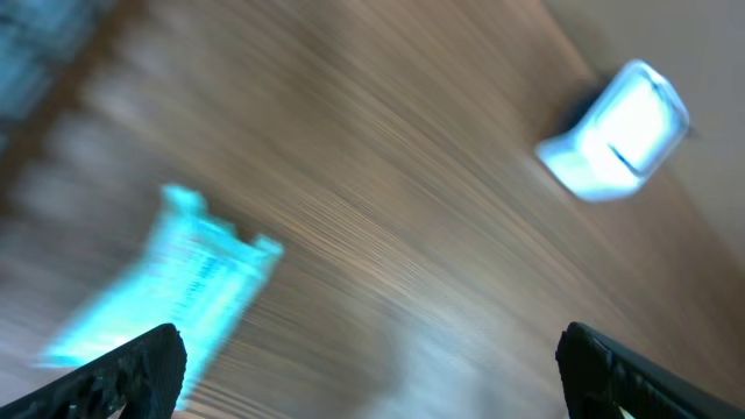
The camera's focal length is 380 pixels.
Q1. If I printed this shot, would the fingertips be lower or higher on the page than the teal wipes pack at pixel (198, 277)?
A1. Lower

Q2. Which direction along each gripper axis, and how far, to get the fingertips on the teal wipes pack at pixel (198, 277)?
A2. Left 4.3 in / down 2.8 in / forward 4.9 in

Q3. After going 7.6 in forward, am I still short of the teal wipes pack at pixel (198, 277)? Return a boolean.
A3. False

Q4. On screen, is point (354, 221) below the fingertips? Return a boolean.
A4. False

